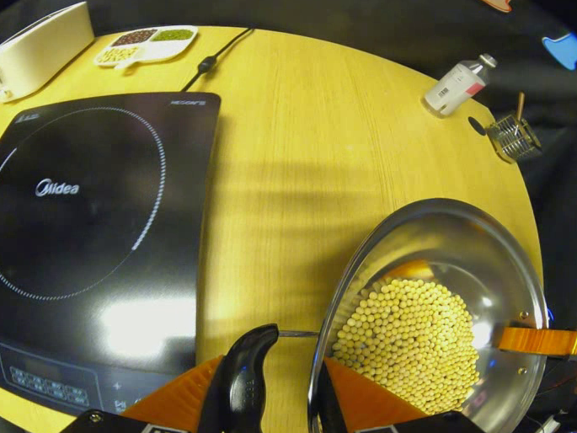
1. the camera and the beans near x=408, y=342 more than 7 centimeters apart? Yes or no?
yes
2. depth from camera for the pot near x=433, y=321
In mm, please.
190 millimeters
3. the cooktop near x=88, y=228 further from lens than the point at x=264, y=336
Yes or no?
yes
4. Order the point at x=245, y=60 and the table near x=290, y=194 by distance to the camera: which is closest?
the table near x=290, y=194
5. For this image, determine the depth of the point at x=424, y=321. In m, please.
0.189 meters
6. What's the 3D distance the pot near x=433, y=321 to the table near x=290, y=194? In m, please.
0.194 meters
